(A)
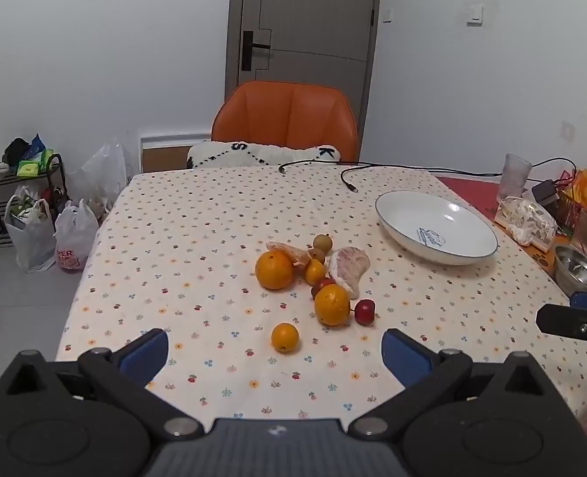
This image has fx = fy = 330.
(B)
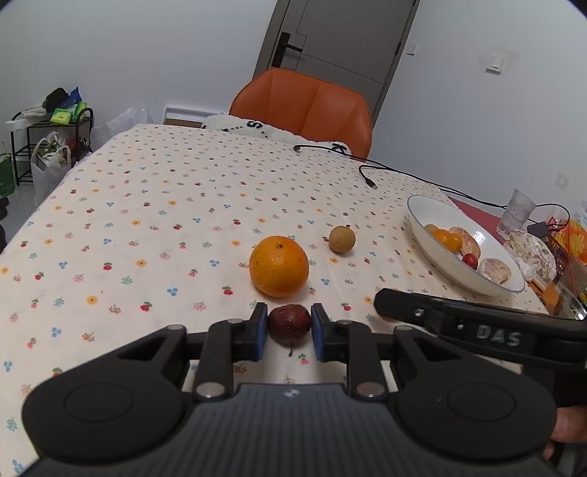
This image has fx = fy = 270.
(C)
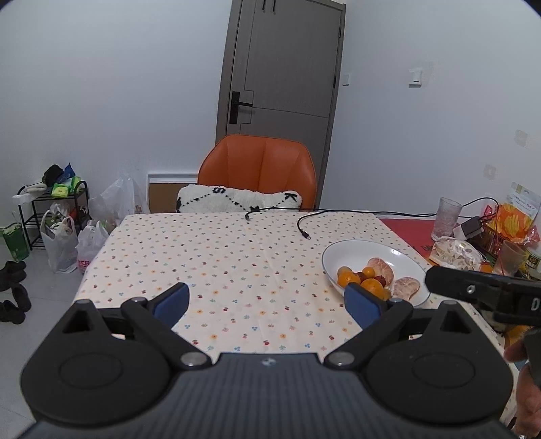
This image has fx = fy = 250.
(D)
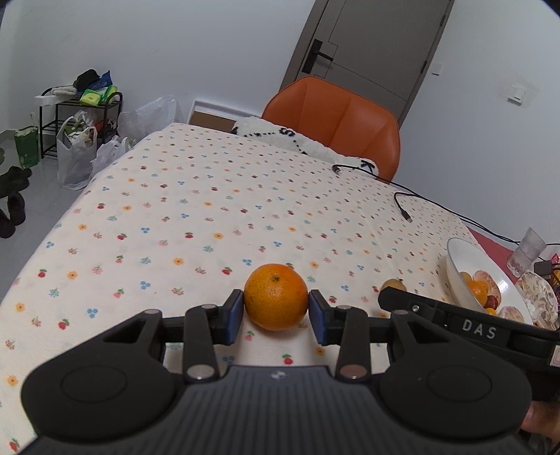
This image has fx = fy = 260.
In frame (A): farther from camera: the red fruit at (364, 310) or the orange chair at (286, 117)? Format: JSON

{"value": "orange chair"}

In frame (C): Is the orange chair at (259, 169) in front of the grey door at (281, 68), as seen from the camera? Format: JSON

{"value": true}

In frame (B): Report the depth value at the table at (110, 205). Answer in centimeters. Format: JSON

{"value_cm": 21.0}

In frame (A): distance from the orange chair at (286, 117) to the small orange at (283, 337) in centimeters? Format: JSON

{"value_cm": 91.8}

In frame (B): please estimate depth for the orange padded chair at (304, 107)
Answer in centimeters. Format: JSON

{"value_cm": 84.9}

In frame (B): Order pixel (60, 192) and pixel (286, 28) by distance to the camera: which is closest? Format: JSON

{"value": "pixel (60, 192)"}

